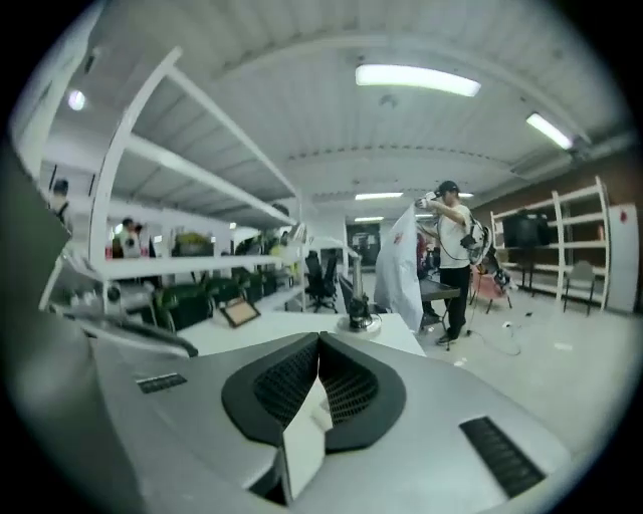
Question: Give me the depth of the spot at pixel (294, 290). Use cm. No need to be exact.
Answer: Approx. 182 cm.

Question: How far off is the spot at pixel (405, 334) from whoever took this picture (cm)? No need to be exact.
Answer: Approx. 40 cm.

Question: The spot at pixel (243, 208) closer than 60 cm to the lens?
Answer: Nope.

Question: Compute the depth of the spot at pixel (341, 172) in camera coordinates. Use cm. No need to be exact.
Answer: Approx. 311 cm.

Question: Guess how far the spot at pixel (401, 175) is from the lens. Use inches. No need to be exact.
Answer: Approx. 123 in.

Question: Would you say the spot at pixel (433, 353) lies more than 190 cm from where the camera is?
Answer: Nope.

